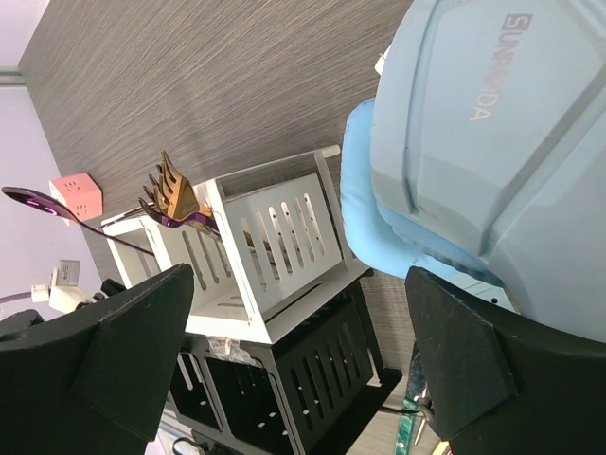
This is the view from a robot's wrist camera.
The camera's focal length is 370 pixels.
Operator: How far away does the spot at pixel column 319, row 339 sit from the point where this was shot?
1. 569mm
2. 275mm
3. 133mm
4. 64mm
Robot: 2
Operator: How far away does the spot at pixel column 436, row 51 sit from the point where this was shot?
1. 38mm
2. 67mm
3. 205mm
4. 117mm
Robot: 4
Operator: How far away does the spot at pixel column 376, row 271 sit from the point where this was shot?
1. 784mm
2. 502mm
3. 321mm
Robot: 3
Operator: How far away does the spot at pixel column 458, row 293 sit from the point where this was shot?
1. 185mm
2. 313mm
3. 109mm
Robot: 3
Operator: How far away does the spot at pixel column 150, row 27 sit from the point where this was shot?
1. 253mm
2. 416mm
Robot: 2
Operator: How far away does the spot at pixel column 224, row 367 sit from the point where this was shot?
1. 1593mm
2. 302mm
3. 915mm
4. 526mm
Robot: 2
